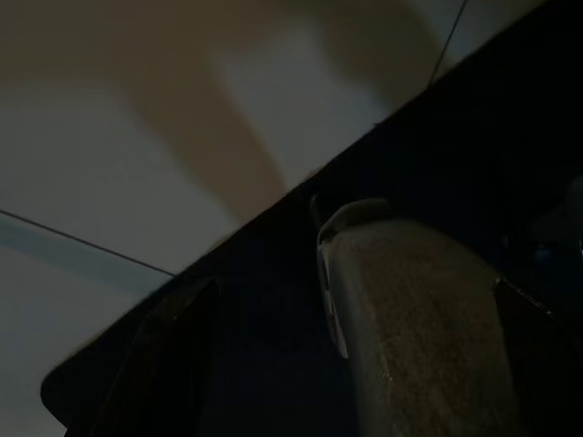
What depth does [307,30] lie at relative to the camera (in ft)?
1.838

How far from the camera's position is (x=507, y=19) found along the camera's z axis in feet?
1.835

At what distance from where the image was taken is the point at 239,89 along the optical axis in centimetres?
57.2

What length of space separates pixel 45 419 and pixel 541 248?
2.274 feet

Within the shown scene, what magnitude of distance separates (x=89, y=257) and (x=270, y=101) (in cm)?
30.3

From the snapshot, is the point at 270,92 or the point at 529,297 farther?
the point at 270,92

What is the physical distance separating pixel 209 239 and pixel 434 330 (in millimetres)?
490

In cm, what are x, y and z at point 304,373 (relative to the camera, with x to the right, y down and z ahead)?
(1.7, 20.8, 61.3)

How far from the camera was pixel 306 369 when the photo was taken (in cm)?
61.3

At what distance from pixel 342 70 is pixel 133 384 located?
0.543 meters

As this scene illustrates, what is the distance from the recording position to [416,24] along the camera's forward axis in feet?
1.846

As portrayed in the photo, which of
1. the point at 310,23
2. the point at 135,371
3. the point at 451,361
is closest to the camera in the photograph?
the point at 135,371

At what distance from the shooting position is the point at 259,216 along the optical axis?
0.594 m

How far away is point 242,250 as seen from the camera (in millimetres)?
602

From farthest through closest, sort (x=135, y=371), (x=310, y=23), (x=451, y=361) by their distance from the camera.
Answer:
(x=310, y=23)
(x=451, y=361)
(x=135, y=371)

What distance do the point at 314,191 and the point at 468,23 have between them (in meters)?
0.279

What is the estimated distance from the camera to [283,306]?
1.995ft

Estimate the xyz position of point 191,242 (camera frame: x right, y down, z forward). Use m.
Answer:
(-0.125, 0.031, 0.598)

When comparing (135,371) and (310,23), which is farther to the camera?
(310,23)

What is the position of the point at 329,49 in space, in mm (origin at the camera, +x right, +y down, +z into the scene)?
(47, -203, 564)

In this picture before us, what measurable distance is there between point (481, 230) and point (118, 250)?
465mm

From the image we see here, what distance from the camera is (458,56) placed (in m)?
0.566

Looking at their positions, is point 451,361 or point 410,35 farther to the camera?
point 410,35
